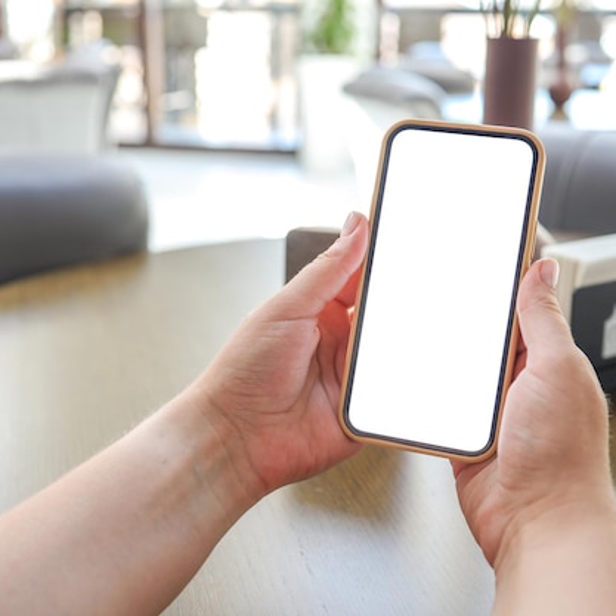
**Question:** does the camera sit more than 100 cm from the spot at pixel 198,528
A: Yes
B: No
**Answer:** B

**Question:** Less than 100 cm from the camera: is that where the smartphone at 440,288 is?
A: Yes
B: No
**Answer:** A

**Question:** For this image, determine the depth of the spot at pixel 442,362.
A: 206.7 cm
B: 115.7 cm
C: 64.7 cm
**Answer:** C

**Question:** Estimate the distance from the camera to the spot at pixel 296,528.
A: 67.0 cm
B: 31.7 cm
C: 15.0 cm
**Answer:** A

